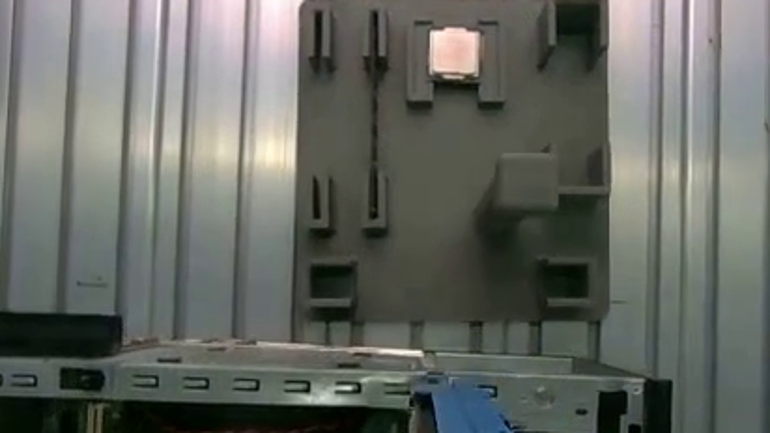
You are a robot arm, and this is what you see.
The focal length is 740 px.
**Question:** What's the z-distance of the square silver processor chip at pixel (453, 43) from the camera (meters)?
**Answer:** 0.486 m.

**Question:** What's the actual width across the square silver processor chip at pixel (453, 43) (meters)?
**Answer:** 0.033 m.

